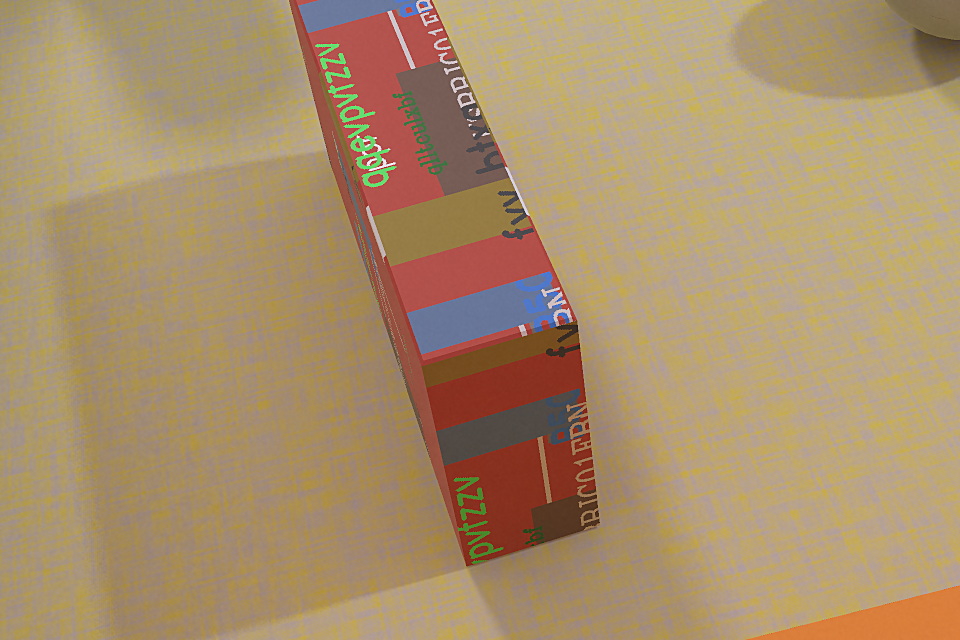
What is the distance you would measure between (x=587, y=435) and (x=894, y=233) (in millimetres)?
144

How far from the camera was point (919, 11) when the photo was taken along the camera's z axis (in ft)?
1.71

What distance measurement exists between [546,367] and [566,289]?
4.49 inches

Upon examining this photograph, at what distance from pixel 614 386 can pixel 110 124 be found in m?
0.22

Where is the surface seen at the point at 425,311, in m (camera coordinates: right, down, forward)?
(-0.013, -0.002, 0.379)

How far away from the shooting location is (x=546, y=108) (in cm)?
55.0

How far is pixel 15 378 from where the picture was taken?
0.49m

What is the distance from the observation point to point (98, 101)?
581 millimetres

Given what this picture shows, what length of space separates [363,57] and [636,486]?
13.9 cm

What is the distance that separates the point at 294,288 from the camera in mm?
507

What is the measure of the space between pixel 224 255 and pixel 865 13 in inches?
9.30

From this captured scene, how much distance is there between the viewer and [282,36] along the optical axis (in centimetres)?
59.4

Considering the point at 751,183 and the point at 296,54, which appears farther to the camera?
the point at 296,54

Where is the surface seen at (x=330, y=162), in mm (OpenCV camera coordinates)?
(-50, -52, 539)

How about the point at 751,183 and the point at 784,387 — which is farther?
the point at 751,183

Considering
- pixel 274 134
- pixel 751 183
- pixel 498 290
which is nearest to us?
pixel 498 290

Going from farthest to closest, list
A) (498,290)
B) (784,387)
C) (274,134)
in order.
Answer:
(274,134) → (784,387) → (498,290)

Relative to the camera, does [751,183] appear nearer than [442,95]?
No

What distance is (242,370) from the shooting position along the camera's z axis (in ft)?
1.59

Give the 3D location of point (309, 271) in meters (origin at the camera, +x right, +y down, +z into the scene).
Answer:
(-0.054, -0.015, 0.511)

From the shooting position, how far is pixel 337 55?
17.61 inches

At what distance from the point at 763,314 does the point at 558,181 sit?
8.7cm

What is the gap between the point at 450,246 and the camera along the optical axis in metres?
0.39
